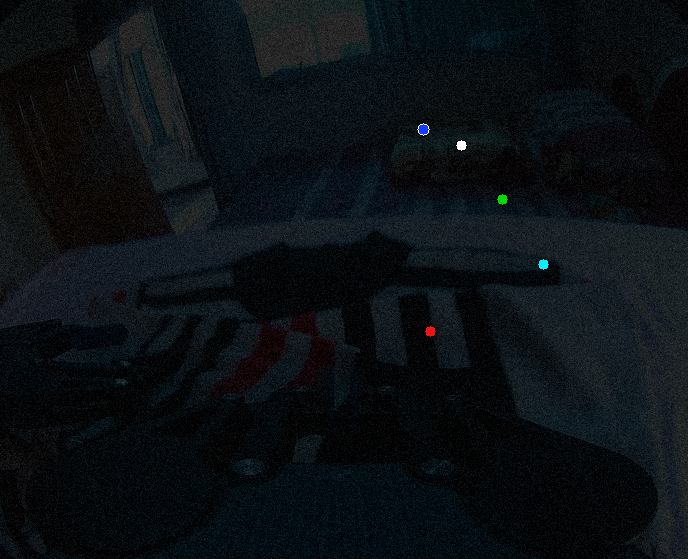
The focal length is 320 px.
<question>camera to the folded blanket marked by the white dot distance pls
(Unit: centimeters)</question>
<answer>88.8</answer>
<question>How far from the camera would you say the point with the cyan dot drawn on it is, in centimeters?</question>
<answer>20.7</answer>
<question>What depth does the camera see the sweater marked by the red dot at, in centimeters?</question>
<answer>18.6</answer>
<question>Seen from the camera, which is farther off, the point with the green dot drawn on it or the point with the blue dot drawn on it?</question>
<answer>point with the blue dot drawn on it</answer>
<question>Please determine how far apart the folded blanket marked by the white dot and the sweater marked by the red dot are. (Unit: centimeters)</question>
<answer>92.1</answer>
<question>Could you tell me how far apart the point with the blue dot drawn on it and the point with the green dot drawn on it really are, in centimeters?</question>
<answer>49.5</answer>
